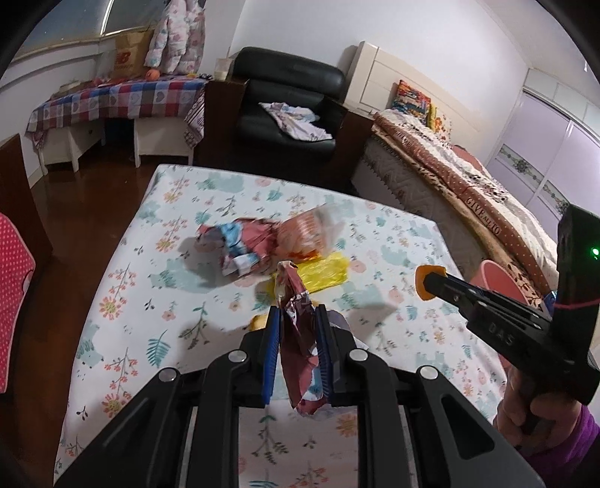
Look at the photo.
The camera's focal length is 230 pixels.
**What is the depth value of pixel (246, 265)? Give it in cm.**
The depth is 20.0 cm.

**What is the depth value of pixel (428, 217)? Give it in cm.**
The depth is 81.0 cm.

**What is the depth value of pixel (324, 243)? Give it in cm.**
The depth is 21.7 cm.

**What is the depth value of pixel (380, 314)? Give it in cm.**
The depth is 23.8 cm.

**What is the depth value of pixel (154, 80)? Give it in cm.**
The depth is 74.7 cm.

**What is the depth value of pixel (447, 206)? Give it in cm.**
The depth is 72.0 cm.

